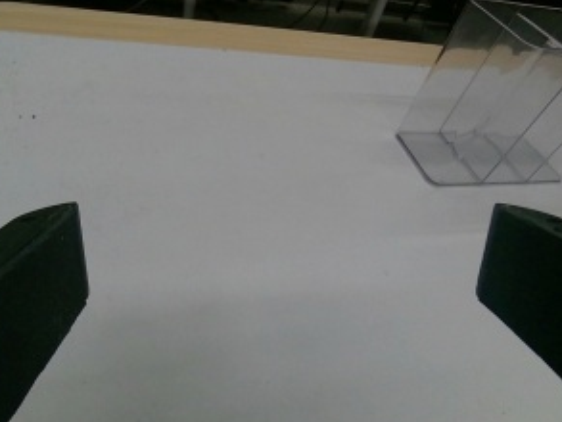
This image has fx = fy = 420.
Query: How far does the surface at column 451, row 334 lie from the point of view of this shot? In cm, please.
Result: The depth is 20.9 cm.
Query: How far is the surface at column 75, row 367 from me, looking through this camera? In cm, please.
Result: 15.5 cm.
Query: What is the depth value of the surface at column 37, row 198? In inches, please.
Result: It's about 8.0 in away.
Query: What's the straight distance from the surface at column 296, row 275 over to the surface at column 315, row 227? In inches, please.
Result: They're about 1.4 in apart.
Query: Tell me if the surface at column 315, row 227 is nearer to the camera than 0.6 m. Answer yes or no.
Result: Yes.
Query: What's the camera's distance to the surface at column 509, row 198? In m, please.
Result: The surface at column 509, row 198 sits about 0.300 m away.
